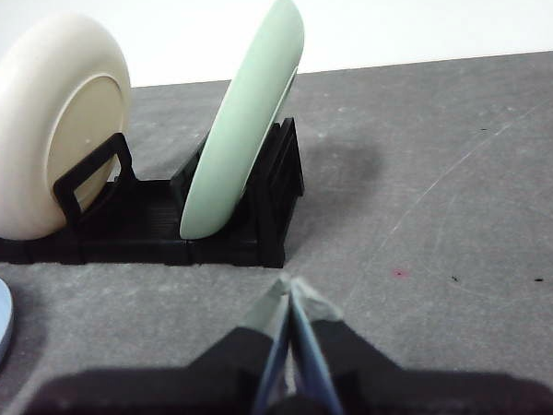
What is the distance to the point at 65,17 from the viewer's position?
12.26 inches

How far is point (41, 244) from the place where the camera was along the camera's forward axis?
376 mm

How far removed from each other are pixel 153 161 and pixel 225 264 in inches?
9.85

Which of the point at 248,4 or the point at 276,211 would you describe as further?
the point at 248,4

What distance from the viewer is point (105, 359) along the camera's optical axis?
28.2cm

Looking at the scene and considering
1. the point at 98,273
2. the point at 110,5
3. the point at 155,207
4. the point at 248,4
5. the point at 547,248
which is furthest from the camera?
the point at 110,5

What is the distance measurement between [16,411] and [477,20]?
0.752m

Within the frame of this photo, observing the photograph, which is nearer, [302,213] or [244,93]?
[244,93]

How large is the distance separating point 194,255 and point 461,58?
58.6 centimetres

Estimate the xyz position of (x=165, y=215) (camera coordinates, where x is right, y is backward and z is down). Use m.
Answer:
(-0.110, -0.416, 0.008)

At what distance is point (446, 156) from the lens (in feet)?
1.411

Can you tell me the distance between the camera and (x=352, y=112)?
569mm

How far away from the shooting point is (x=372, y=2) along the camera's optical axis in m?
0.676

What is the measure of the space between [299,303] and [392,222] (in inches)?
10.30

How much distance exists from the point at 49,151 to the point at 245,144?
16.3 cm

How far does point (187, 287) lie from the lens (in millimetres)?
329

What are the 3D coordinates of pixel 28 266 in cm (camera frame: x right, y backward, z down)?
(-22.6, -38.8, 5.3)

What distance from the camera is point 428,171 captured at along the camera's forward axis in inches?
16.20

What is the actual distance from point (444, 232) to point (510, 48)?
1.638 feet

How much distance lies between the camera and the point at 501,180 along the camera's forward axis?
376 mm

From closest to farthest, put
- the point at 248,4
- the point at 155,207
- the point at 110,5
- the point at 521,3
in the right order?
the point at 155,207, the point at 521,3, the point at 248,4, the point at 110,5

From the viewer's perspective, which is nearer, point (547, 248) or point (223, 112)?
point (223, 112)

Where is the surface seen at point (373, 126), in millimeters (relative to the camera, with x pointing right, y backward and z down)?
(123, -520, -102)
